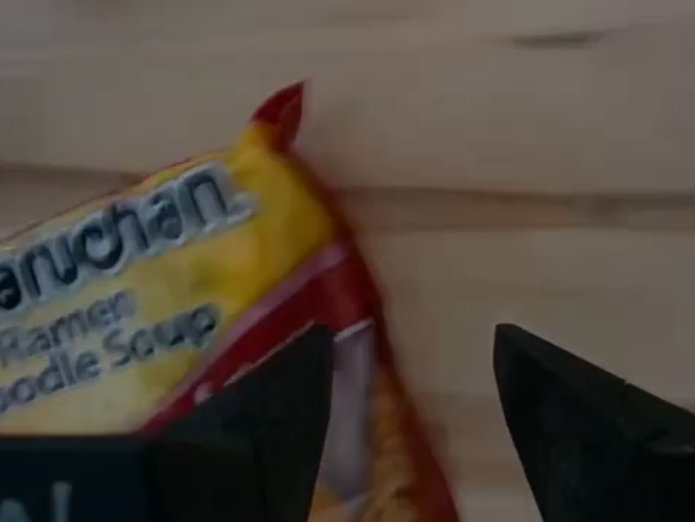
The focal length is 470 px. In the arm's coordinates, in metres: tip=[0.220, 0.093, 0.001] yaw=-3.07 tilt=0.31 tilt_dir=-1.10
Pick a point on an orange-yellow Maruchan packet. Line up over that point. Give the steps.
Orange-yellow Maruchan packet: pixel (91, 326)
Going straight down, the gripper lands at: (422, 336)
Gap right in the image ≈ -0.073 m
Gap up in the image ≈ 0.006 m
Image right, in the arm's axes = (cos(yaw), sin(yaw)) = (cos(-3.07), sin(-3.07)) = (-0.997, -0.072)
Image up, in the arm's axes = (-sin(yaw), cos(yaw)) = (0.072, -0.997)
Move = gap right × image right + gap up × image up = -0.073 × (-0.997, -0.072) + 0.006 × (0.072, -0.997) = (0.073, -0.001) m
New position = tip + move = (0.220, 0.093) + (0.073, -0.001) = (0.293, 0.092) m
Length of the move = √(0.073² + (-0.001)²) = 0.073 m
Lined up to begin with (within 0.02 m)? 0.073 ≥ 0.02, so no
